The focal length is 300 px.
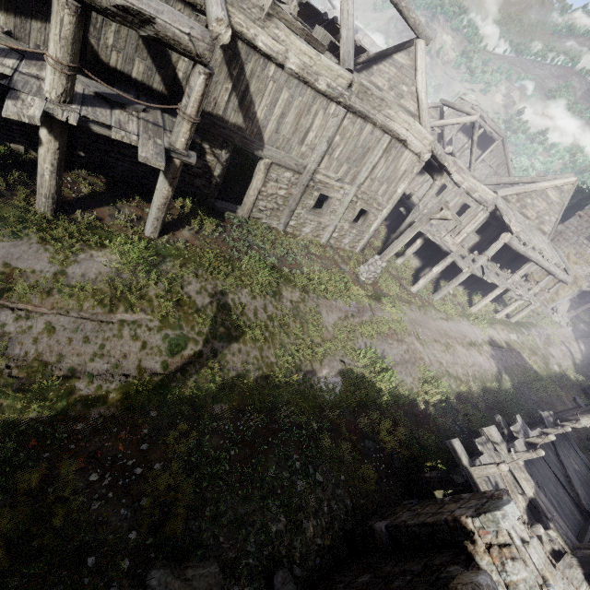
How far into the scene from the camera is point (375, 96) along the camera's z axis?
32.6 feet

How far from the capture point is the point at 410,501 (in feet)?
21.3

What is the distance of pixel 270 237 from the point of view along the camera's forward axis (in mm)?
11625

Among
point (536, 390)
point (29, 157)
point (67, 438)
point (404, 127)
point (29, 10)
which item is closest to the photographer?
point (67, 438)

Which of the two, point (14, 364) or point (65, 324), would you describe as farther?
point (65, 324)

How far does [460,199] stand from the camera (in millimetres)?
18031

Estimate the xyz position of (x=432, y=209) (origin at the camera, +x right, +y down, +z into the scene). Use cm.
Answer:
(554, -343, 1185)

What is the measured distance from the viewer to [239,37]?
762cm

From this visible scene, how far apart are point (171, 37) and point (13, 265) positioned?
212 inches

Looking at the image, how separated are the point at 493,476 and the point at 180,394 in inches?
317

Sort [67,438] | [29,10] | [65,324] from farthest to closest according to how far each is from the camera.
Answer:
1. [29,10]
2. [65,324]
3. [67,438]

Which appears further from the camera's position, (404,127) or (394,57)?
(394,57)

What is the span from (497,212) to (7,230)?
69.3 feet

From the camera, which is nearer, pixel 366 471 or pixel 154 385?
pixel 154 385

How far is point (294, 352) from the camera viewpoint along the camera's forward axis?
336 inches

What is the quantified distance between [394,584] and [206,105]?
11.2 m

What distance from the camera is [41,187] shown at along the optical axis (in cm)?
668

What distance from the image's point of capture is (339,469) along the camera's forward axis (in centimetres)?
730

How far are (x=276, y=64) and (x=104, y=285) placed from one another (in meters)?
7.55

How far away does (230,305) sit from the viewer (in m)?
8.38

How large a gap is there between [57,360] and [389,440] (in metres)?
8.40

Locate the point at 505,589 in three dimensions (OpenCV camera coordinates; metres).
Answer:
(2.91, 4.06, 4.07)

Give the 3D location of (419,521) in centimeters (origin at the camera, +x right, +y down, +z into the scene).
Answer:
(215, 390, 509)
